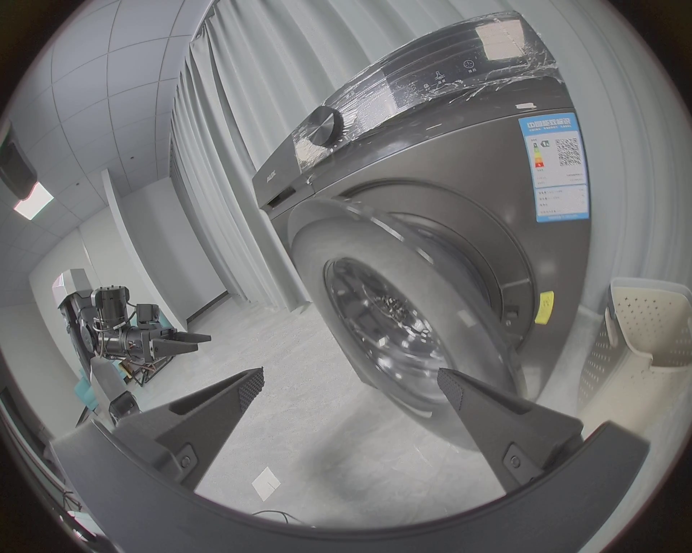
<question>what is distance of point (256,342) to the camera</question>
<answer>1413 millimeters</answer>
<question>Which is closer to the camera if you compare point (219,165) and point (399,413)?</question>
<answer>point (399,413)</answer>
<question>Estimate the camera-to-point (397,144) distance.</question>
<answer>192 millimeters</answer>
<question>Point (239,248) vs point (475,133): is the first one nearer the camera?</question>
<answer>no</answer>
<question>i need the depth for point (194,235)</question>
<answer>2941 millimeters</answer>
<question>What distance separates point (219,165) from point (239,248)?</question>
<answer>700 millimeters</answer>
